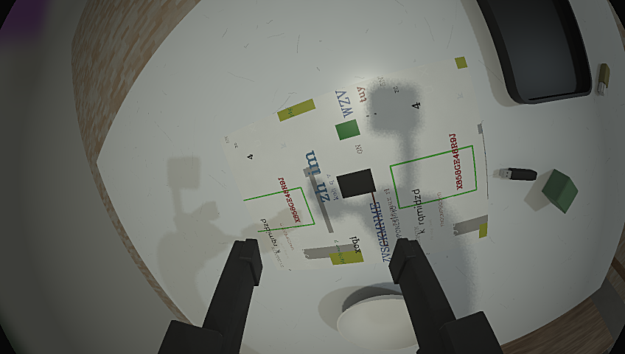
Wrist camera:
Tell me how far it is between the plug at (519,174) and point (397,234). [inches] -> Straight line: 6.3 inches.
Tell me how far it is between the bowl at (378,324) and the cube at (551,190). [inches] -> Straight line: 12.5 inches.
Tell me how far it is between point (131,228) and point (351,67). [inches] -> Straight line: 27.3 inches.
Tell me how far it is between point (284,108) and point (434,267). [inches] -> Straight line: 10.5 inches.
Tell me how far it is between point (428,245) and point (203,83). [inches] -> Straight line: 13.7 inches.
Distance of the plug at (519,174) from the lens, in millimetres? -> Maybe 153 millimetres.
